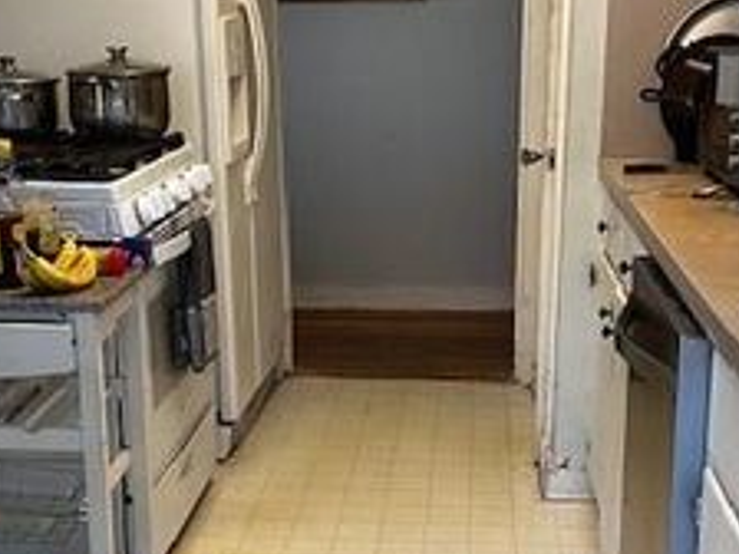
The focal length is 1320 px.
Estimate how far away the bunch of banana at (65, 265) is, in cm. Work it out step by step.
Edge pixels: (23, 265), (99, 265)
True span ≈ 13.5 cm
Apparent span = 99 - 23 = 76 px
Depth = focal length · true span / apparent span = 1320 · 13.5 / 76 = 234.5 cm
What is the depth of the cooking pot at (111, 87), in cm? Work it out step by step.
Edge pixels: (65, 92), (170, 92)
True span ≈ 24.6 cm
Apparent span = 170 - 65 = 105 px
Depth = focal length · true span / apparent span = 1320 · 24.6 / 105 = 309.3 cm
